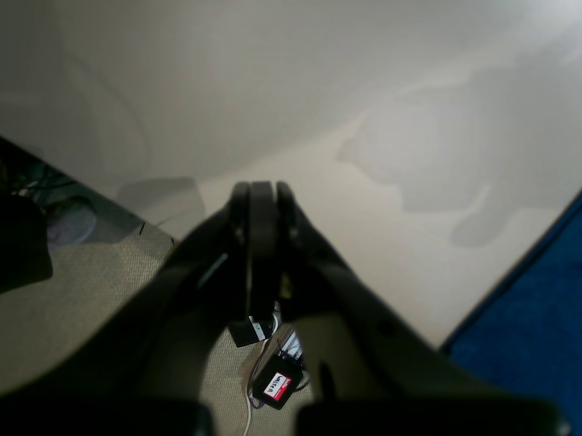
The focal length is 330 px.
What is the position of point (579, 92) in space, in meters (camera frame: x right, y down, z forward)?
(0.159, -0.070, 0.196)

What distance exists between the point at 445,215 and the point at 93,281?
1.005 m

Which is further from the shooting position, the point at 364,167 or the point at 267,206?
the point at 364,167

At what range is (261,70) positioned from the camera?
0.168 meters

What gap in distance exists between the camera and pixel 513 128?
0.193 metres

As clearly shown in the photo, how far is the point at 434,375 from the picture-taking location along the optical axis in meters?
0.056

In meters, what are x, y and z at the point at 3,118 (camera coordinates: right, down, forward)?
(-0.141, -0.049, 0.148)

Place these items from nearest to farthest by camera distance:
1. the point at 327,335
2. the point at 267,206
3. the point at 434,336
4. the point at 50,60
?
the point at 327,335, the point at 267,206, the point at 50,60, the point at 434,336

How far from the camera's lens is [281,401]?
95.7 cm

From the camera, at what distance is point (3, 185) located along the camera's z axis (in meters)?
0.772

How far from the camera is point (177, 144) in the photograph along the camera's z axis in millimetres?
166

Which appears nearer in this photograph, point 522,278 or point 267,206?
point 267,206

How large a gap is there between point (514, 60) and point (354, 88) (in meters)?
0.089

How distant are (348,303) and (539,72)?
0.649ft

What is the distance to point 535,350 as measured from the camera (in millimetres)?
217

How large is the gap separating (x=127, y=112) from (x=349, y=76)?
0.116 meters

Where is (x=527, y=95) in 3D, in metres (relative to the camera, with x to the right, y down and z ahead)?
(0.128, -0.067, 0.192)

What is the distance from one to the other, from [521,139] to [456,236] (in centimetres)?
6.4

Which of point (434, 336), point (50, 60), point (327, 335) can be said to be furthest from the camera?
point (434, 336)

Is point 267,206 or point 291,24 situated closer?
point 267,206

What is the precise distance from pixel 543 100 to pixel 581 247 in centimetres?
9.1

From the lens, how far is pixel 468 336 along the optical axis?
0.682ft

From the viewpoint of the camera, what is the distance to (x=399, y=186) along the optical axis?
0.188 meters
